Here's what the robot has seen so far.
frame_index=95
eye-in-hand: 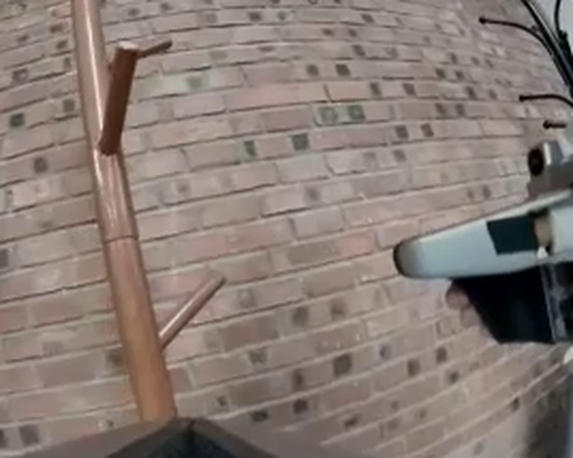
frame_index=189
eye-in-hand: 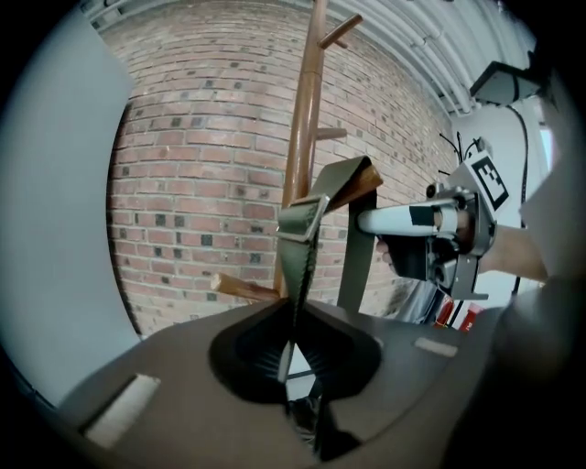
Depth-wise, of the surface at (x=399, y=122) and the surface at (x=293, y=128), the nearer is the surface at (x=293, y=128).
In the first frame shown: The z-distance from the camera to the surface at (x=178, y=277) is 21.8 inches.
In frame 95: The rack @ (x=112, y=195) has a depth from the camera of 9.3 inches.
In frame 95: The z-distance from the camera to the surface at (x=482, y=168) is 34.6 inches.
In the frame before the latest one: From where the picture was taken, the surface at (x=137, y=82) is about 23.8 inches away.
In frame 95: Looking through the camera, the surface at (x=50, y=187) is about 19.8 inches away.
